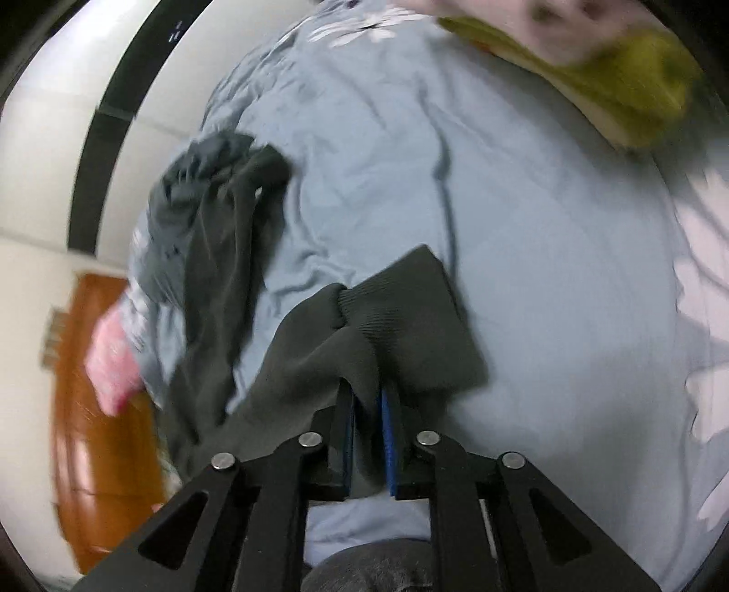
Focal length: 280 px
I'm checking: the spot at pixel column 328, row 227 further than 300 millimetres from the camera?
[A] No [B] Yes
[A] No
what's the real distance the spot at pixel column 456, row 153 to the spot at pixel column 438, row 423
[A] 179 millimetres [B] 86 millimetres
[A] 179 millimetres
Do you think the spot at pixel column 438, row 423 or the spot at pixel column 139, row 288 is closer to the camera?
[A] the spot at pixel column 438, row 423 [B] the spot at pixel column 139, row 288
[A] the spot at pixel column 438, row 423
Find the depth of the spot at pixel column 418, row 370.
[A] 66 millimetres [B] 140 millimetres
[B] 140 millimetres
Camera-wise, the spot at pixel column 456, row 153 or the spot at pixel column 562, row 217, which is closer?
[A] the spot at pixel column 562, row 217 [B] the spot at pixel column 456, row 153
[A] the spot at pixel column 562, row 217
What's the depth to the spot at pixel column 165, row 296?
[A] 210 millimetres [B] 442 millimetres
[B] 442 millimetres
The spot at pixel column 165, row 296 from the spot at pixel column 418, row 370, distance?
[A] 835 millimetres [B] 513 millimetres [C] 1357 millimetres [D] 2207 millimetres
[B] 513 millimetres
